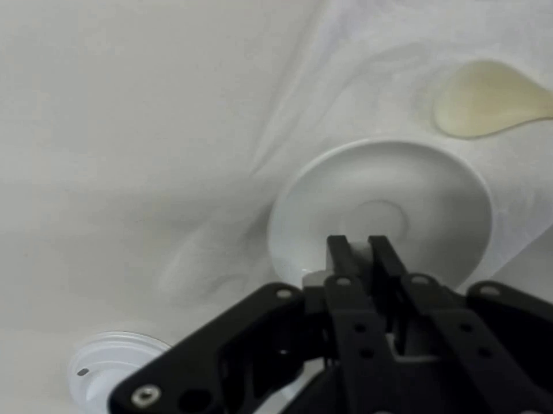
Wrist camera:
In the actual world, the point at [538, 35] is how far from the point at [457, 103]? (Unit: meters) 0.042 metres
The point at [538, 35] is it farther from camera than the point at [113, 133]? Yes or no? no
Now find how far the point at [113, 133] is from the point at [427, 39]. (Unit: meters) 0.159 metres
